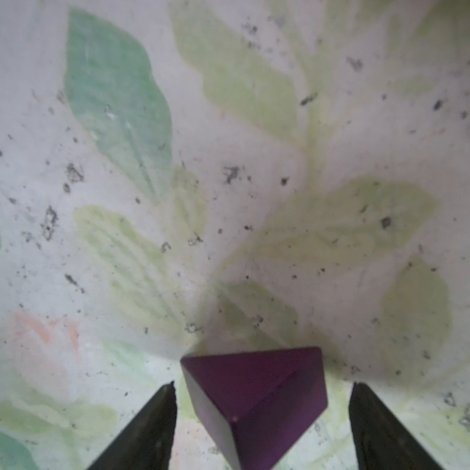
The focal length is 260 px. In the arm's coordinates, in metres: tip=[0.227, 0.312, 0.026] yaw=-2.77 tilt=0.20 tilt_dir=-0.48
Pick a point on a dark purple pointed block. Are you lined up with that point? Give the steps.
Dark purple pointed block: at (257, 398)
Spot straight below the gripper: (260, 400)
Error right in the picture ≈ 0.000 m
Error up in the picture ≈ 0.009 m
Picture right, in the arm's axes = (cos(yaw), sin(yaw)) = (cos(-2.77), sin(-2.77)) = (-0.932, -0.363)
Picture up, in the arm's axes = (-sin(yaw), cos(yaw)) = (0.363, -0.932)
Move = error right × picture right + error up × picture up = 0.000 × (-0.932, -0.363) + 0.009 × (0.363, -0.932) = (0.003, -0.008) m
Target = tip + move = (0.227, 0.312) + (0.003, -0.008) = (0.230, 0.304) m
Distance to move = √(0.003² + (-0.008)²) = 0.009 m
Lined up (within 0.02 m)? 0.009 < 0.02, so yes
